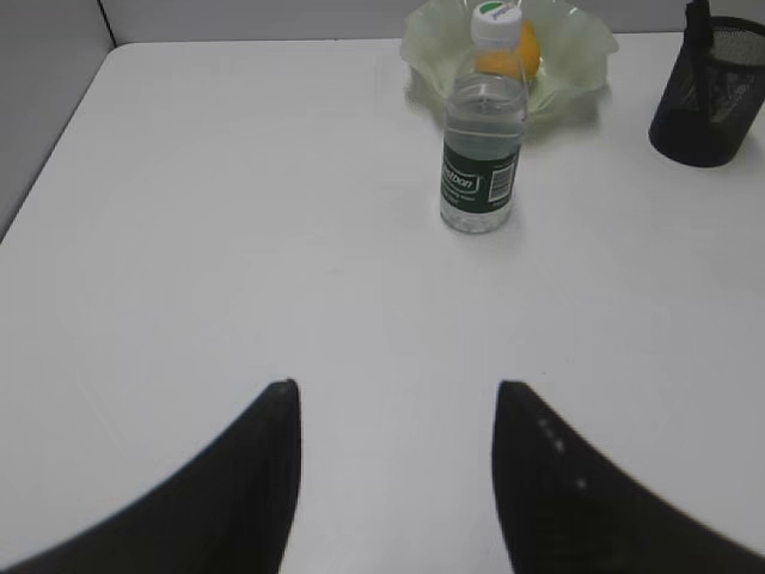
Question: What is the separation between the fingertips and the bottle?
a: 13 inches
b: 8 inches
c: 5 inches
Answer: a

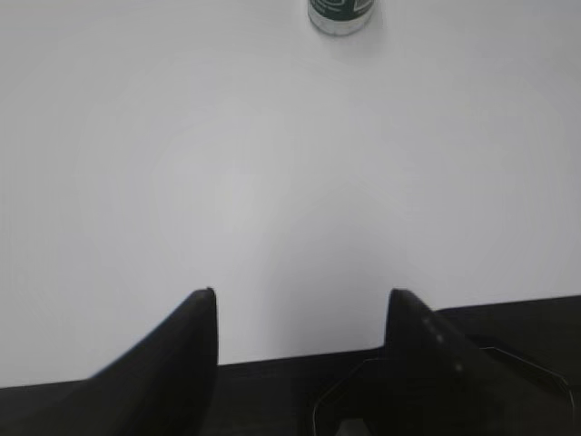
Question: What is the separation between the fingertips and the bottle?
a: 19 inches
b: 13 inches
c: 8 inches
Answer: b

